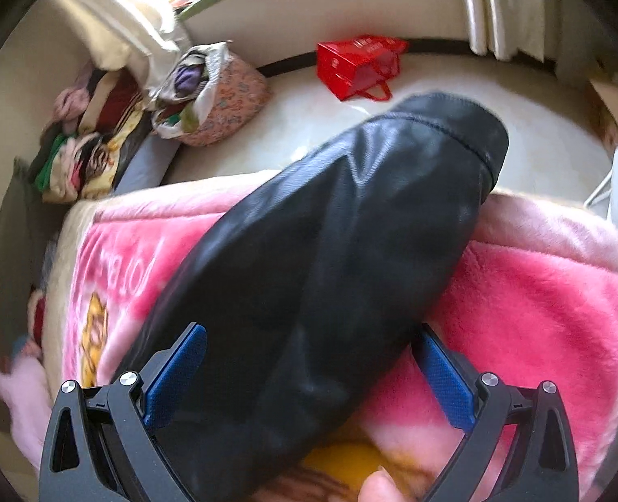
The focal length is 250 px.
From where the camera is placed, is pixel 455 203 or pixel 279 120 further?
pixel 279 120

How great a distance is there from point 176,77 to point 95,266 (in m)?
1.061

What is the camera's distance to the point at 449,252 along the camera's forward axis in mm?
91

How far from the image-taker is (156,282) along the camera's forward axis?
0.639ft

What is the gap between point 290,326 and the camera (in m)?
0.108

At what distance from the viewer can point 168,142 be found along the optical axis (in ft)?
3.828

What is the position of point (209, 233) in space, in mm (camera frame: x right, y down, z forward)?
(-58, -11, 137)

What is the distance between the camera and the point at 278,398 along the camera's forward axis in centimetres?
9.9

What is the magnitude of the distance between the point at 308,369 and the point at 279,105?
1241mm

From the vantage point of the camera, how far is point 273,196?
127 millimetres

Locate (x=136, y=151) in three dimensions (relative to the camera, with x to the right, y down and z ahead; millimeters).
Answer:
(-936, -549, 1043)

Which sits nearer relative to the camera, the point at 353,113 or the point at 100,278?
the point at 100,278

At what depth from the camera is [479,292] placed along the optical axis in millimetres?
98

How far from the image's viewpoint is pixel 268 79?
1.231 meters

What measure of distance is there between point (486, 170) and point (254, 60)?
1.501 metres

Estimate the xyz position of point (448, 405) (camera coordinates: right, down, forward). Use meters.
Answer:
(0.051, 0.056, 0.068)

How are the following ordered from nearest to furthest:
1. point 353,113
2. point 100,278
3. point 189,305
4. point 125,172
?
point 189,305 → point 100,278 → point 353,113 → point 125,172

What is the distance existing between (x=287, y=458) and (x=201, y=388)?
2.28 inches

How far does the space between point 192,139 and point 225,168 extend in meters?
0.279

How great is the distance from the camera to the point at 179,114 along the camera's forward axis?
0.930 metres

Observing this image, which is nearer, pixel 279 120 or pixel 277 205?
pixel 277 205

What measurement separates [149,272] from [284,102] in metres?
1.137

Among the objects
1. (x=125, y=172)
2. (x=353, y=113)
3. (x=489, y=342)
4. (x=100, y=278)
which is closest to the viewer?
(x=489, y=342)
